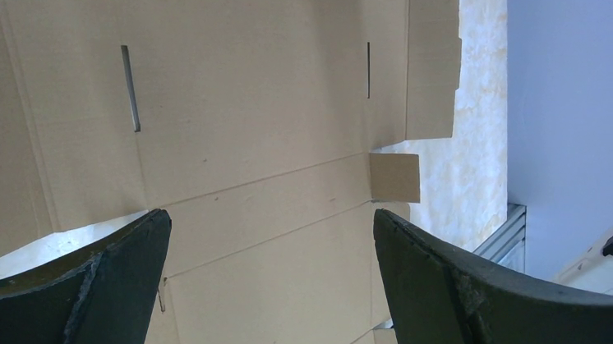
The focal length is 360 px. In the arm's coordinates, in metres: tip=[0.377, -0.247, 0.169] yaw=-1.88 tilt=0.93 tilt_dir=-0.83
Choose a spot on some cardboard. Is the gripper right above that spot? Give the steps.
Cardboard: at (38, 167)
Spot straight below the gripper: (162, 181)
Offset right in the image: about -0.081 m
Offset up in the image: about 0.016 m
Image right, in the arm's axes = (cos(yaw), sin(yaw)) = (cos(-1.88), sin(-1.88)) = (-0.304, -0.953)
Image up, in the arm's axes = (-sin(yaw), cos(yaw)) = (0.953, -0.304)
Move = offset right * image right + offset up * image up = -0.081 * (-0.304, -0.953) + 0.016 * (0.953, -0.304) = (0.040, 0.072) m
New position = tip + move = (0.377, -0.247) + (0.040, 0.072) = (0.417, -0.175) m
Length of the move = sqrt(0.040^2 + 0.072^2) = 0.082 m
Lined up (within 0.02 m)? 0.082 >= 0.02, so no
